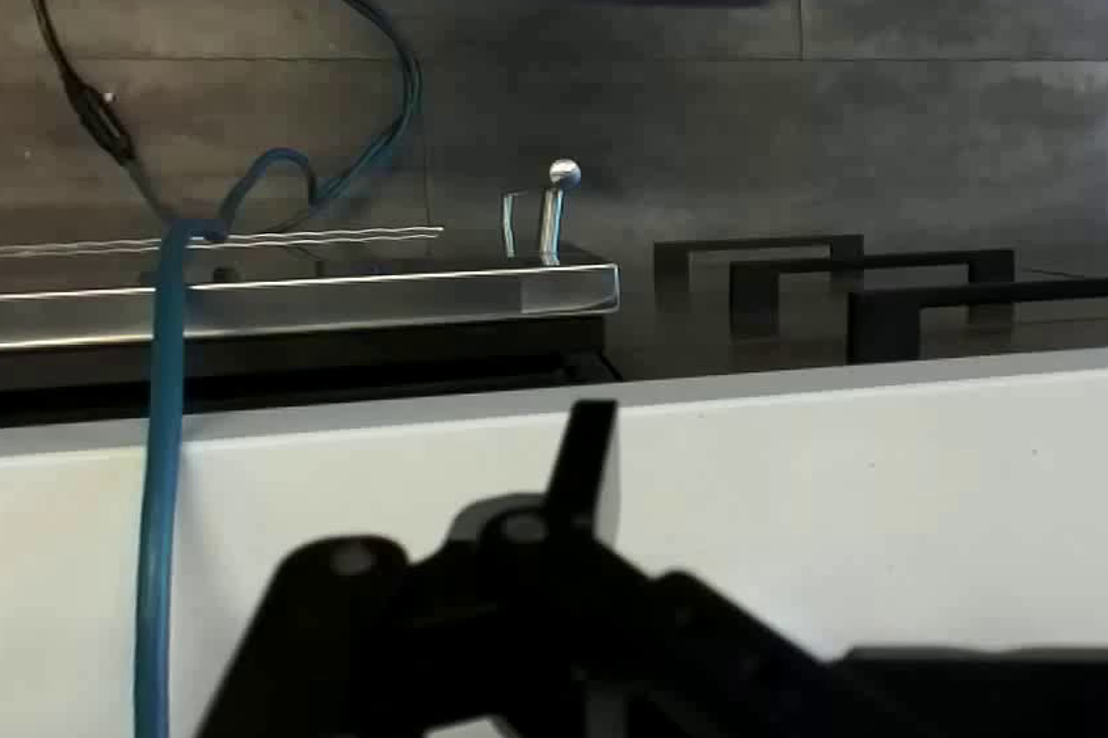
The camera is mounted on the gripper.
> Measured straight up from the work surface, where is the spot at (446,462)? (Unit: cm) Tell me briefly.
Its height is 0.0 cm.
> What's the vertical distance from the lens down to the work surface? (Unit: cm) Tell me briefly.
The camera is at 31.6 cm.
